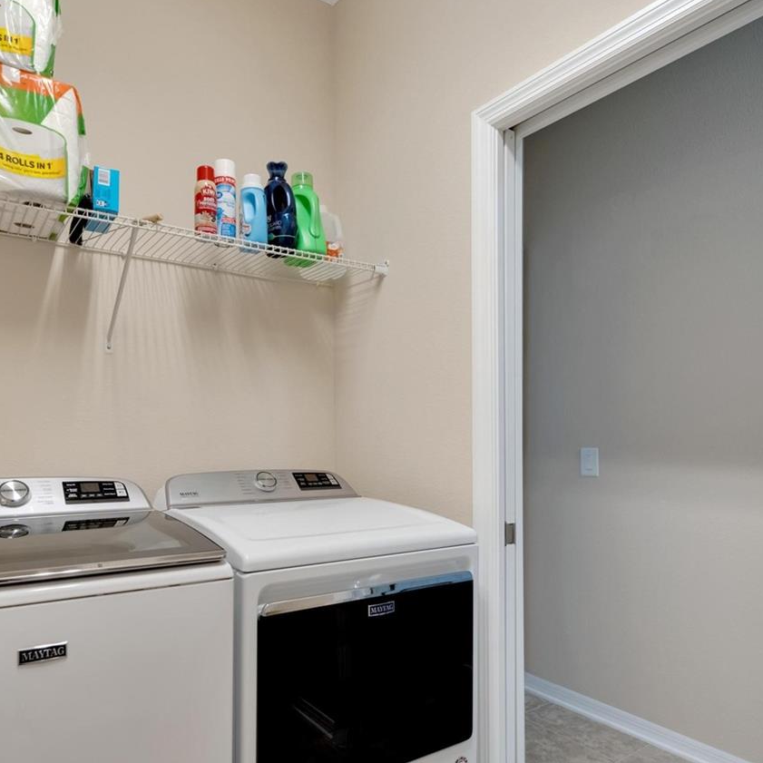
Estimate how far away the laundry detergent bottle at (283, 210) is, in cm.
183.6
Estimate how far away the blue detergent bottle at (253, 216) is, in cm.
178.7
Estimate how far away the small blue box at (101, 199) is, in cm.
151.9
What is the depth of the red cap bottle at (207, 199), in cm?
170.8
